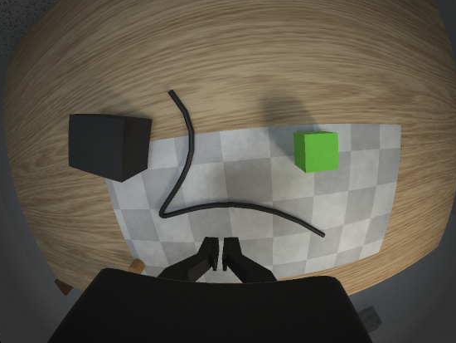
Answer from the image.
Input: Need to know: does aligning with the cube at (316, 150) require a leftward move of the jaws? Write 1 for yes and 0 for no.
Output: 0
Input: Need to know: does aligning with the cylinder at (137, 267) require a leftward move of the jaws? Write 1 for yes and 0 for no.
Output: 1
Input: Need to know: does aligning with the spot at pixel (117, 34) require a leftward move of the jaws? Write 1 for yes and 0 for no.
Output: 1
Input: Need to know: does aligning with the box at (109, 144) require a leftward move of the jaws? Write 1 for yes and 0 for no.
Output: 1
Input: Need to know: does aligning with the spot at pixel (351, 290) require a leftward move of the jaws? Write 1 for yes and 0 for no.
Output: 0
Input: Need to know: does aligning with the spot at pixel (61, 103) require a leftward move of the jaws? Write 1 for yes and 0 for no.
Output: 1
